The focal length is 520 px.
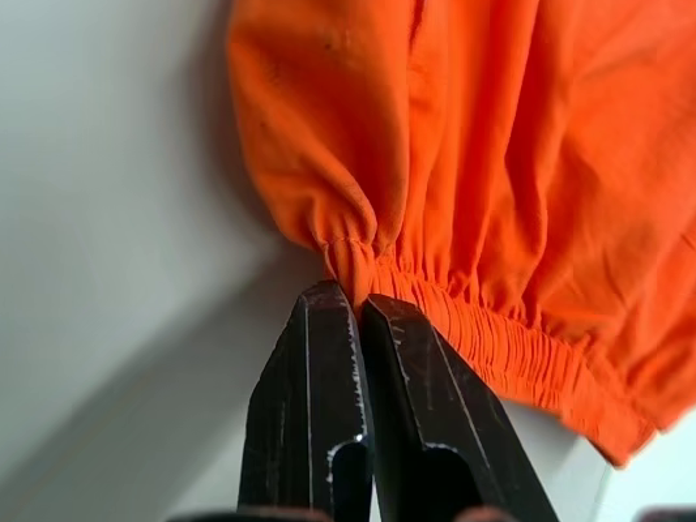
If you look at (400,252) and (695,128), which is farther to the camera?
(695,128)

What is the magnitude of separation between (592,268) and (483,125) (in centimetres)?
5.0

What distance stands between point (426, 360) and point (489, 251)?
0.193 ft

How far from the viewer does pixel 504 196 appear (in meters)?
0.124

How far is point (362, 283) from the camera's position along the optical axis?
3.52 inches

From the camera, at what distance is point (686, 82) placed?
0.488 ft

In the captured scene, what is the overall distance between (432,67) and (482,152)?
0.94 inches

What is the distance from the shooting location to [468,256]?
12.0 centimetres

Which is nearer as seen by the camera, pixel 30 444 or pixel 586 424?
pixel 30 444

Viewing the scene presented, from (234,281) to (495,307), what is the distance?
2.51 inches

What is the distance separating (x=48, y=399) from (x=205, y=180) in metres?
0.047

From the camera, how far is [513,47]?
11.2 centimetres

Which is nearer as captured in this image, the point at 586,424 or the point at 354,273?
the point at 354,273

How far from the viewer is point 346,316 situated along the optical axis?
0.251ft

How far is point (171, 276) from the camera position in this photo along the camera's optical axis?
0.095 metres

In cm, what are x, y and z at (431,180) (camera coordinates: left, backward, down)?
(-1.8, -11.1, -1.7)

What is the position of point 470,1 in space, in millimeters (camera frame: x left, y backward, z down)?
(-25, -107, -52)

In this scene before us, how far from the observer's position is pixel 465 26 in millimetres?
108

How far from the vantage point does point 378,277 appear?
3.87 inches

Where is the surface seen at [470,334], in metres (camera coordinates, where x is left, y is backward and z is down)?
(-0.028, -0.118, 0.017)
